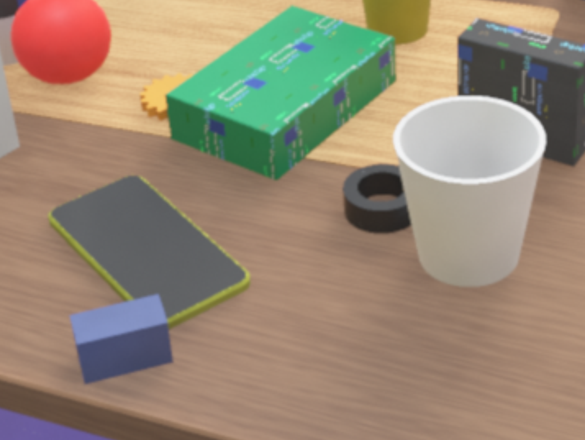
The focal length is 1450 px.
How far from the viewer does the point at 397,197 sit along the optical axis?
92.2 centimetres

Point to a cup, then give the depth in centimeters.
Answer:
(469, 212), 83.2 centimeters

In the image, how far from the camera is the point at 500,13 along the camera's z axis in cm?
113.1

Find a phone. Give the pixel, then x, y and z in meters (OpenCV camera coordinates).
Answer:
(149, 248), at (-0.088, 0.018, 0.916)

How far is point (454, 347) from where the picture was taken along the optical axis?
0.838 metres

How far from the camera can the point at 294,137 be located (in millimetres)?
972

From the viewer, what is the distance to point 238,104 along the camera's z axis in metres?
0.981

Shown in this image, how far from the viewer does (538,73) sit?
936 mm

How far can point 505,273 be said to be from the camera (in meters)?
0.880
